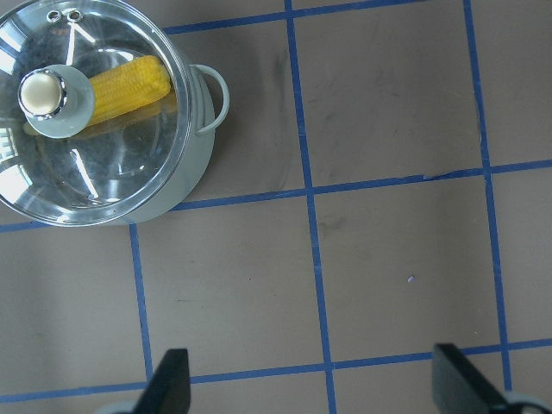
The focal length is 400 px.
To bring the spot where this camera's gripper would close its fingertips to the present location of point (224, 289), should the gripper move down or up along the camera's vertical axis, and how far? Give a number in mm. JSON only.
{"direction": "down", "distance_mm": 55}

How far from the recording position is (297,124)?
53.0cm

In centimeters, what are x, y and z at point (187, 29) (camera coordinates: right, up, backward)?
(-12.5, 23.3, -53.1)

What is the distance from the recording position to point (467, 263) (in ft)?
1.732

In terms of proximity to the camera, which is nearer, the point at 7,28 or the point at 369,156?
the point at 7,28

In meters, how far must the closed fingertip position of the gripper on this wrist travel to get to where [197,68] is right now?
0.340

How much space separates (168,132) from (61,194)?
140 millimetres

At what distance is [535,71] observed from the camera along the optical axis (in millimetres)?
519

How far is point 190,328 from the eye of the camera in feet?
1.776

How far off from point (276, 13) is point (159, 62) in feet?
0.580

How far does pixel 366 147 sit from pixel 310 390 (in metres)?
0.336

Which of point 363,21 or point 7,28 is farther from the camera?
point 363,21

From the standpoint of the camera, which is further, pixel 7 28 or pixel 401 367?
pixel 401 367

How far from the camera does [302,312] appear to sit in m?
0.536

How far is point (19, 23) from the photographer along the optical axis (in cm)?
41.2

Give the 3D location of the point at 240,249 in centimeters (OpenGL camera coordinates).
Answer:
(-5.5, -6.1, -53.7)

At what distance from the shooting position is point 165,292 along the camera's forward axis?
21.31 inches

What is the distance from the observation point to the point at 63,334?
0.547 metres

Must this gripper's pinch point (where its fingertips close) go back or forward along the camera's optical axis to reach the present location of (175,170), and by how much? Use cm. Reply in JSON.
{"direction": "forward", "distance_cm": 24.9}

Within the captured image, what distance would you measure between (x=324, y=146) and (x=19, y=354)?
51.0cm

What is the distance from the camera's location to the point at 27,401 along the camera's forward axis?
0.551 meters

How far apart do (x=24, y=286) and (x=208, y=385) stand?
0.288m

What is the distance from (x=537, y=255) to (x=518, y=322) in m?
0.092

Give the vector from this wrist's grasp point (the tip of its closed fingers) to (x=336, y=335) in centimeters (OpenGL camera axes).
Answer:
(6.4, -11.7, -37.6)

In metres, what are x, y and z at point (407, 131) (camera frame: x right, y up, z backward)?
(0.166, 0.096, -0.526)
